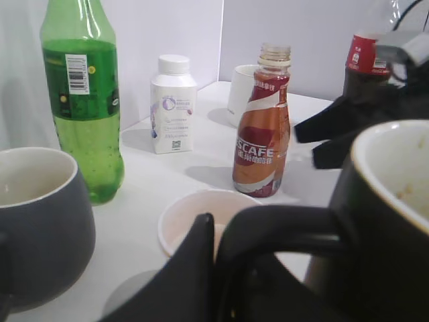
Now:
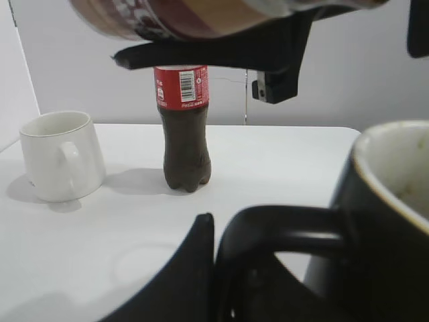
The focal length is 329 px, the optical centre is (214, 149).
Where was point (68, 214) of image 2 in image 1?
hidden
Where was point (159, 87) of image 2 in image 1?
[356, 53]
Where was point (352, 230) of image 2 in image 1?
on the gripper
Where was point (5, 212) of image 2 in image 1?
[210, 127]
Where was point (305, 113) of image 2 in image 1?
out of view
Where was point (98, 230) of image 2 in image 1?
hidden
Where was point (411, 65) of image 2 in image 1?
out of view
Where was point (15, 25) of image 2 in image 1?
out of view
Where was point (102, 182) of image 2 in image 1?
hidden
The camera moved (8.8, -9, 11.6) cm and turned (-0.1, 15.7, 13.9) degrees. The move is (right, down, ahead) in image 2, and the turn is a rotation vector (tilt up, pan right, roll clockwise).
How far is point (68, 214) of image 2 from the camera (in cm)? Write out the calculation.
Same point in image 1: hidden, so can't triangulate
Depth by eye ≈ 38.1 cm
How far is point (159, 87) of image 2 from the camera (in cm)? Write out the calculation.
Same point in image 1: (356, 53)
Lens distortion: small
Corrected for the turn = (356, 53) rotated by (0.1, -15.7, -13.9) degrees = (234, 40)
Shift in x = 234 - 159 = 75 px
Pixels from centre = 234 - 214 = 20 px
Depth = (focal length * move right - pixels from centre * move ahead) / shift = (329 * 8.8 - 20 * 11.6) / 75 = (2895.2 - 232) / 75 = 2663.2 / 75 = 35.5 cm
